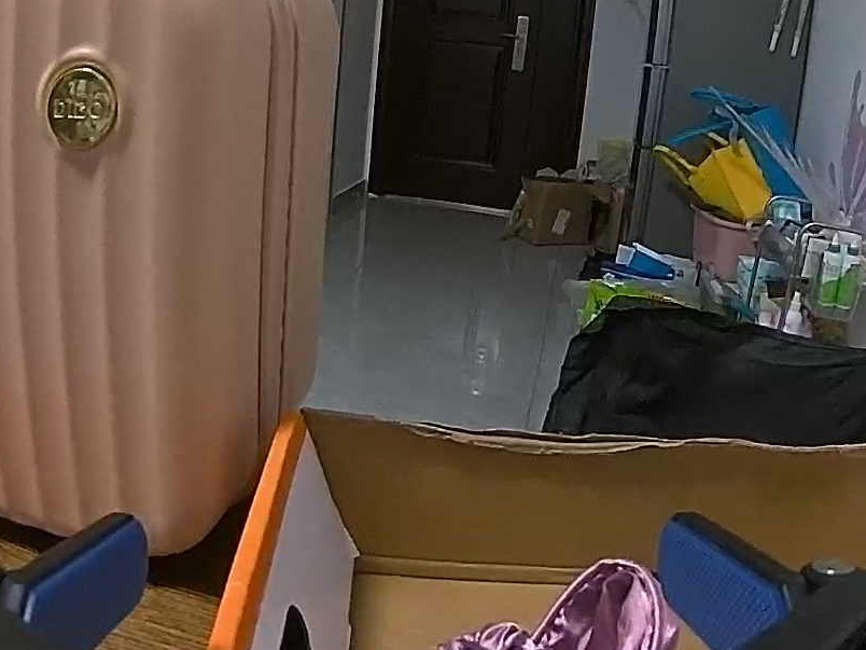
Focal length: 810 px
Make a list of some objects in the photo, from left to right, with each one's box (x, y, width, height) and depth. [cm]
1. cardboard box: [506, 176, 115, 71]; 391.9 cm
2. yellow bag: [690, 139, 81, 84]; 218.8 cm

